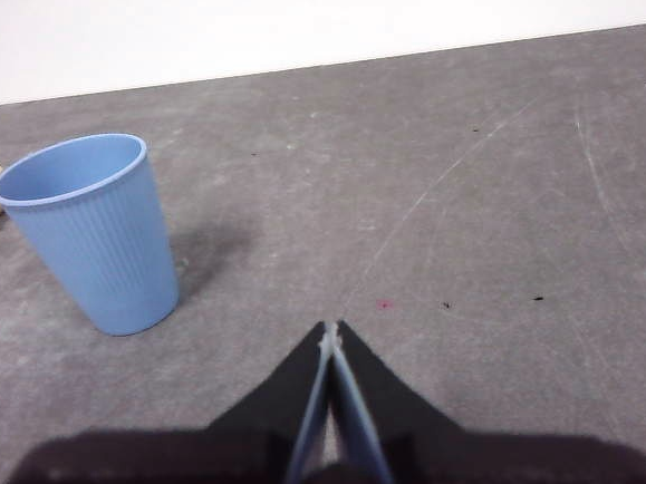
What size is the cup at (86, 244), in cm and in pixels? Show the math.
True size ≈ 11.9 cm
Opposite edges: (62, 141), (108, 333)
Size in the image = √((108 − 62)² + (333 − 141)²) = 197 px
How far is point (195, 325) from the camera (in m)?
0.318
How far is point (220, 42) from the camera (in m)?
0.711
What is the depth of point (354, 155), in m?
0.479
